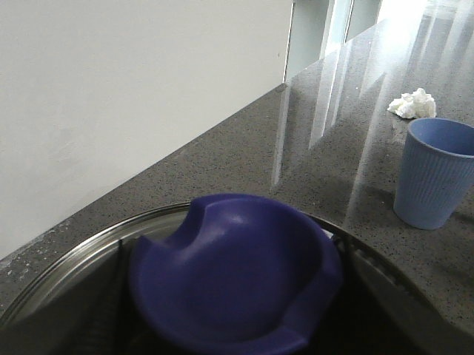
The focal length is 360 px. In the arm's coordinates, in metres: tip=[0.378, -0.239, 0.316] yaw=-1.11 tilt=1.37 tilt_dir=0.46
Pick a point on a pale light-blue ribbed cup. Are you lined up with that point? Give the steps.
Pale light-blue ribbed cup: pixel (437, 166)
Spot straight below the gripper: (236, 268)
Offset right in the picture: about 0.195 m
Offset up in the picture: about 0.210 m
Picture right, in the arm's axes = (cos(yaw), sin(yaw)) = (cos(-1.11), sin(-1.11)) = (0.445, -0.896)
Picture up, in the arm's axes = (-sin(yaw), cos(yaw)) = (0.896, 0.445)
Move = offset right * picture right + offset up * picture up = 0.195 * (0.445, -0.896) + 0.210 * (0.896, 0.445) = (0.275, -0.081) m
New position = tip + move = (0.378, -0.239) + (0.275, -0.081) = (0.653, -0.320) m
Length of the move = sqrt(0.275^2 + (-0.081)^2) = 0.287 m
Lined up (within 0.02 m)? 0.287 >= 0.02, so no
